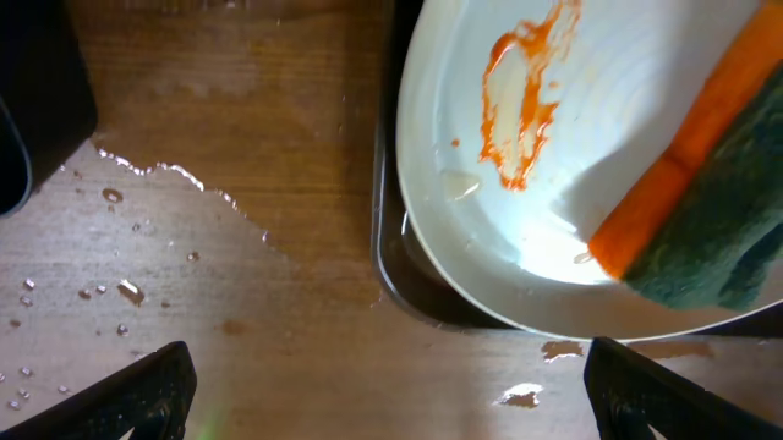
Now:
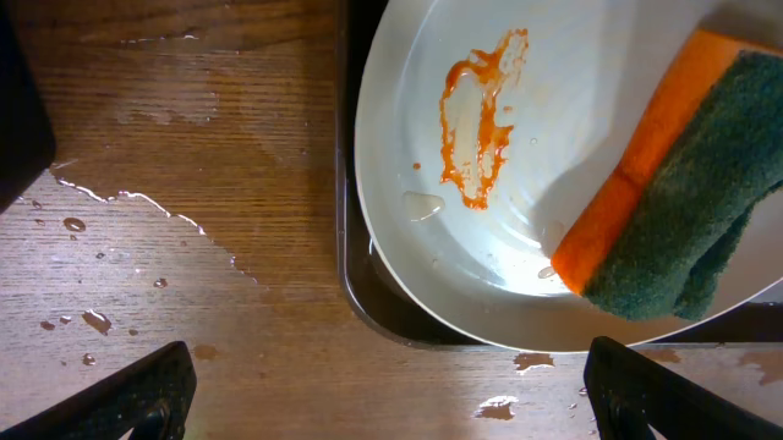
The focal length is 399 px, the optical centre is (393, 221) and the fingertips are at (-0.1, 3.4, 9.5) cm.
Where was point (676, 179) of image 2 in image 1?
[732, 162]
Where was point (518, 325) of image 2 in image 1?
[552, 311]
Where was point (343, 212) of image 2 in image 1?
[379, 188]
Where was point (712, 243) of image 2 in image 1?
[768, 231]
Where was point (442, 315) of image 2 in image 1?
[476, 298]
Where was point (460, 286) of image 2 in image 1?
[493, 269]
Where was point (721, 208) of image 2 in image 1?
[780, 193]
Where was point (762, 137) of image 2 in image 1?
out of view
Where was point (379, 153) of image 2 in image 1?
[419, 128]
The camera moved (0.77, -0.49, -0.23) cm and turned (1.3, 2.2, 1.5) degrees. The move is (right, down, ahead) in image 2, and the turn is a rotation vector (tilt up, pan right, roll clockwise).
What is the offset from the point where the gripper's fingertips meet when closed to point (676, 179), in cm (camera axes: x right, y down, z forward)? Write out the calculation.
Same point in image 1: (732, 162)
Lens distortion: small
Without the rotation = (732, 162) rotated by (-1.3, -2.2, -1.5) degrees = (704, 165)
Disparity in x = 704 - 676 = 28 px
Pixels from centre = 704 - 393 = 311 px
Depth = (focal length × move right - pixels from centre × move ahead) / disparity = (399 × 0.77 - 311 × (-0.23)) / 28 = (307.23 - (-71.53)) / 28 = 378.76 / 28 = 13.5 cm
Right of the camera = (x - centre x) × depth / focal length = (676 - 393) × 13.5 / 399 = 9.6 cm
Down from the camera = (y - centre y) × depth / focal length = (179 - 221) × 13.5 / 399 = -1.4 cm
Offset = (right, down, depth) - fingertips = (9.6, -1.4, 13.5) - (-0.1, 3.4, 9.5) = (9.7, -4.8, 4.0) cm
Would closing now pinch that exact spot? no
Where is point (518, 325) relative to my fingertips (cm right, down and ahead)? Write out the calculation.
Same point in image 1: (552, 311)
Lens distortion: small
Without the rotation = (552, 311) rotated by (-1.3, -2.2, -1.5) degrees = (538, 315)
Disparity in x = 538 - 518 = 20 px
Pixels from centre = 538 - 393 = 145 px
Depth = (focal length × move right - pixels from centre × move ahead) / disparity = (399 × 0.77 - 145 × (-0.23)) / 20 = (307.23 - (-33.35)) / 20 = 340.58 / 20 = 17.0 cm
Right of the camera = (x - centre x) × depth / focal length = (518 - 393) × 17.0 / 399 = 5.3 cm
Down from the camera = (y - centre y) × depth / focal length = (325 - 221) × 17.0 / 399 = 4.4 cm
Offset = (right, down, depth) - fingertips = (5.3, 4.4, 17.0) - (-0.1, 3.4, 9.5) = (5.4, 1.0, 7.5) cm
Would closing now pinch that exact spot? no
